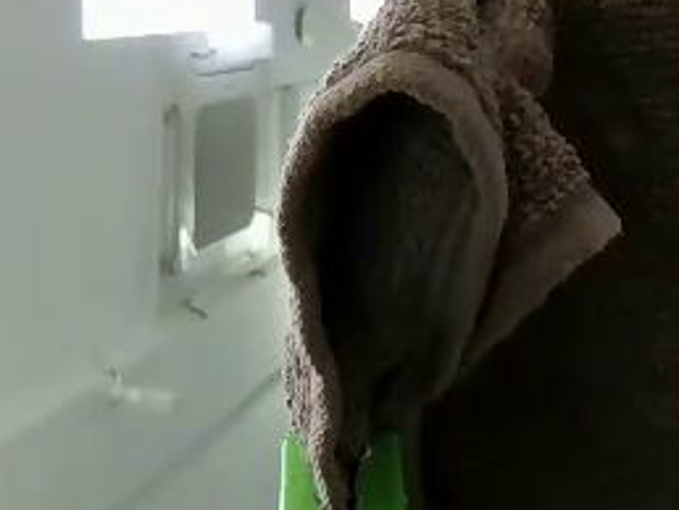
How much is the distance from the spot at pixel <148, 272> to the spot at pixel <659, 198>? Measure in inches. 113.3 in
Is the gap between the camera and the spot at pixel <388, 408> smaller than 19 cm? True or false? true
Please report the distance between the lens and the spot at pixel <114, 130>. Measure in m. 2.666 m
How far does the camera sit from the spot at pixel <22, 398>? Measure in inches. 94.9 in
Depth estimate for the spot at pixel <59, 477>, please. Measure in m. 2.596 m
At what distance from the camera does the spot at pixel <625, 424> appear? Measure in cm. 13.6 cm
